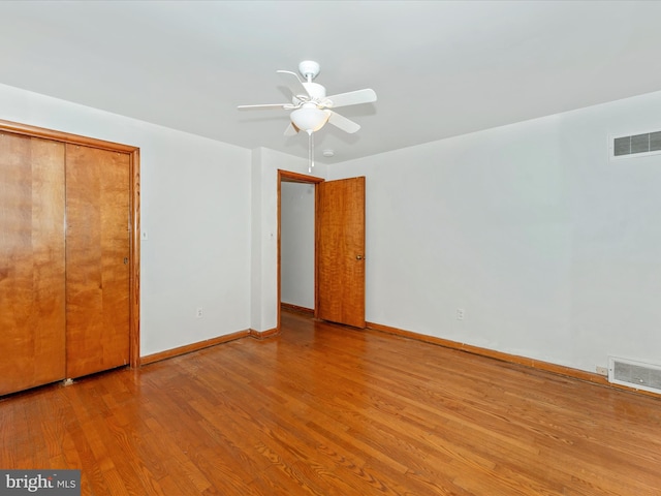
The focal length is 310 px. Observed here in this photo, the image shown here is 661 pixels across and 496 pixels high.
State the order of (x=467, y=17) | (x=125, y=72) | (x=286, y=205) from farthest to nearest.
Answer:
(x=286, y=205) > (x=125, y=72) > (x=467, y=17)

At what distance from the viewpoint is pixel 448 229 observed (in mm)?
3555

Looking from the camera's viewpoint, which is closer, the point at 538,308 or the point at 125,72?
the point at 125,72

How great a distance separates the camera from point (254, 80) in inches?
85.8

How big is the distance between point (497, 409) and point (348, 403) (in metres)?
1.09

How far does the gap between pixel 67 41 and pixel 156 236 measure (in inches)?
68.0

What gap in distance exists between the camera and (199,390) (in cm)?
256

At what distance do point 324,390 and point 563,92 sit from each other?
304 cm

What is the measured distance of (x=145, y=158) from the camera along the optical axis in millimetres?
3043

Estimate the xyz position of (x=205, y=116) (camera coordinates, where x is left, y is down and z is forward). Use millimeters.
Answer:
(1164, -1221, 2867)

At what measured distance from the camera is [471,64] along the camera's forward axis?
6.59 ft

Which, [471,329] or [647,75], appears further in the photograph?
[471,329]

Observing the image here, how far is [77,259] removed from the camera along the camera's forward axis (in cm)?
271

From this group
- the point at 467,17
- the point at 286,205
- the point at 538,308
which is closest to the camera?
the point at 467,17

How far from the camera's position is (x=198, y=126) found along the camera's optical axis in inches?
124

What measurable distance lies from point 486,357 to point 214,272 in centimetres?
317

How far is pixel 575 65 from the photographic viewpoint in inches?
80.4

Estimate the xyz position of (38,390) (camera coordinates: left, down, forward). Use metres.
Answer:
(2.40, 1.17, 2.55)

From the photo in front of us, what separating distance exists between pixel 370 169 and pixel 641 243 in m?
2.84

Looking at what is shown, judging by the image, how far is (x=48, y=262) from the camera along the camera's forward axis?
2.56 m

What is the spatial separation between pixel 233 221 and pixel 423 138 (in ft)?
8.08

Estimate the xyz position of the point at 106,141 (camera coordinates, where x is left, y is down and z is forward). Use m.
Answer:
(2.03, -0.97, 2.80)
